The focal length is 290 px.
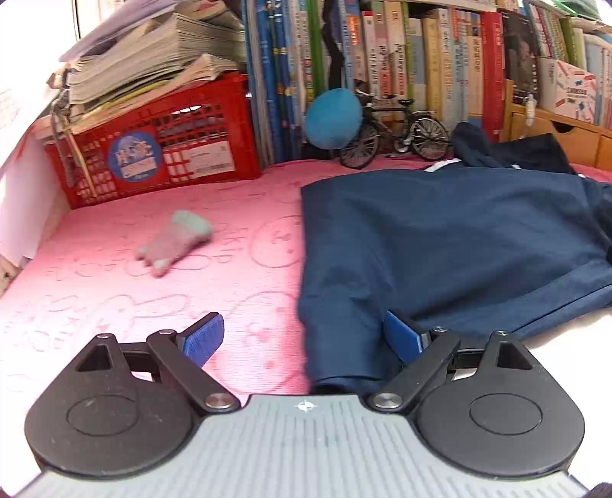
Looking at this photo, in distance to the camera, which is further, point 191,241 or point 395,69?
point 395,69

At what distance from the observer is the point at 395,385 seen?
0.217 ft

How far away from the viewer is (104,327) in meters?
0.172

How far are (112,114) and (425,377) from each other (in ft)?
1.108

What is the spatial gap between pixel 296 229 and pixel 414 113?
238 millimetres

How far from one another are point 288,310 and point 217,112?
10.08 inches

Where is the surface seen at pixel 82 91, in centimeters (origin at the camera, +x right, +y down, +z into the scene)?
(-28.5, -20.0, 23.9)

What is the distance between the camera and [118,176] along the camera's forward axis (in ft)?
1.153

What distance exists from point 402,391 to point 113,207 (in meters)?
0.422

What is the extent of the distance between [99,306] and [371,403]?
229mm

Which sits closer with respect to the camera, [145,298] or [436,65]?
[145,298]

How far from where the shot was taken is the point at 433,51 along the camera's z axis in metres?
0.293

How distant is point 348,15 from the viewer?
26.2 centimetres

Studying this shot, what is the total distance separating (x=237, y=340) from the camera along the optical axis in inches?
6.22

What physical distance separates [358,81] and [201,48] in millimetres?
198

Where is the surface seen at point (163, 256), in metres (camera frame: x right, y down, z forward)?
(-0.121, 0.007, 0.223)

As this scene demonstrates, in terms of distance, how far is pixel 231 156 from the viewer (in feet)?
1.100

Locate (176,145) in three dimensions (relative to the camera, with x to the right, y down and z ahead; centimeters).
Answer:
(-16.7, -13.4, 32.8)

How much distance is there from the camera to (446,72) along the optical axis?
1.004ft

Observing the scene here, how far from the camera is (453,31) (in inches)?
10.40

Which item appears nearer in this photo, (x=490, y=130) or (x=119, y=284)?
(x=119, y=284)
